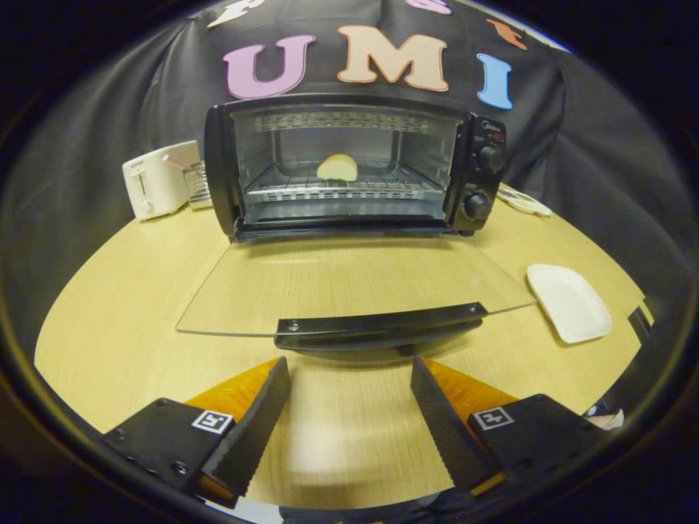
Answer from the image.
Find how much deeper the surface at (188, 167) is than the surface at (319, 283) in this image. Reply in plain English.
From the camera, the surface at (188, 167) is more distant than the surface at (319, 283) by 105mm.
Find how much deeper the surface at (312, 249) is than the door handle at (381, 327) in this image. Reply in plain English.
From the camera, the surface at (312, 249) is more distant than the door handle at (381, 327) by 127mm.
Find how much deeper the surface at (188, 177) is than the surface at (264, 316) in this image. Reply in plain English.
From the camera, the surface at (188, 177) is more distant than the surface at (264, 316) by 155mm.
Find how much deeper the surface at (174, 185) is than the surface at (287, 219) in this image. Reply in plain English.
From the camera, the surface at (174, 185) is more distant than the surface at (287, 219) by 80mm.
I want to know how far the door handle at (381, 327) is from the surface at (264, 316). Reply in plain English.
The distance from the door handle at (381, 327) to the surface at (264, 316) is 102mm.
